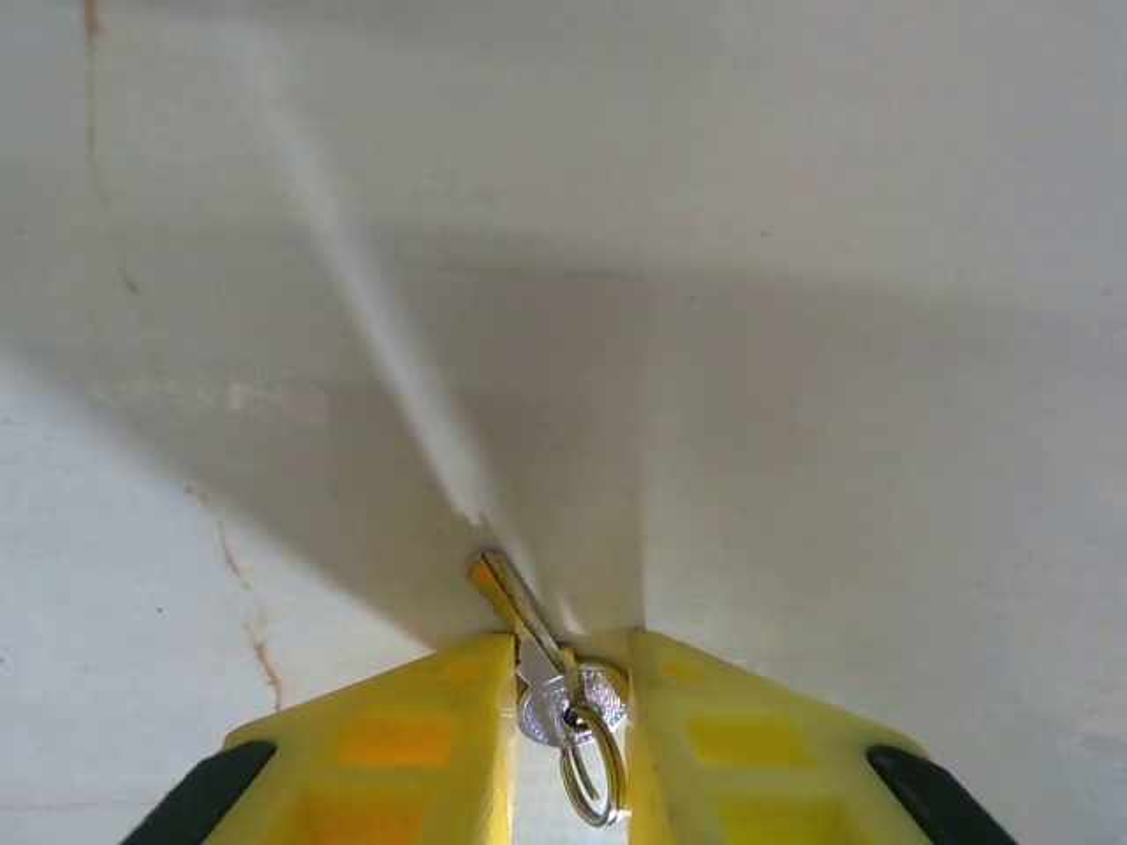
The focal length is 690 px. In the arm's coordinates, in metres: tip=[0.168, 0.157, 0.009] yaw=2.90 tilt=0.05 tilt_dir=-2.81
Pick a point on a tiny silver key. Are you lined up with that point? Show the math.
Tiny silver key: at (548, 661)
Where the gripper would land: (570, 669)
Gap right in the image ~ -0.003 m
Gap up in the image ~ 0.003 m
Image right, in the arm's axes = (cos(yaw), sin(yaw)) = (cos(2.90), sin(2.90)) = (-0.971, 0.239)
Image up, in the arm's axes = (-sin(yaw), cos(yaw)) = (-0.239, -0.971)
Move = gap right * image right + gap up * image up = -0.003 * (-0.971, 0.239) + 0.003 * (-0.239, -0.971) = (0.002, -0.004) m
New position = tip + move = (0.168, 0.157) + (0.002, -0.004) = (0.170, 0.153) m
Length of the move = sqrt(0.002**2 + (-0.004)**2) = 0.004 m
Lined up (within 0.02 m)? 0.004 < 0.02, so yes
